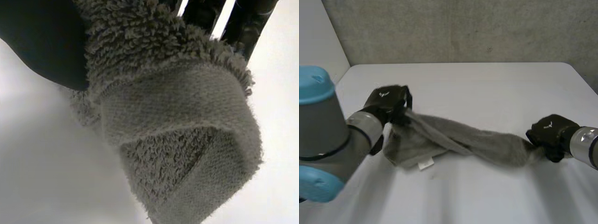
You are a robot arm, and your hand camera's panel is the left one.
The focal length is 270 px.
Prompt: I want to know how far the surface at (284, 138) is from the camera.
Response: 40.6 cm

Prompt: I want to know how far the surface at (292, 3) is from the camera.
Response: 54.8 cm

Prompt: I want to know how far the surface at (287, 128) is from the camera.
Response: 41.6 cm

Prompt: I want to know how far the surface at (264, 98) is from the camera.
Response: 41.8 cm

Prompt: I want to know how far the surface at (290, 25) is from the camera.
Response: 51.6 cm

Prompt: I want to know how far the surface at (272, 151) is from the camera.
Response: 38.8 cm

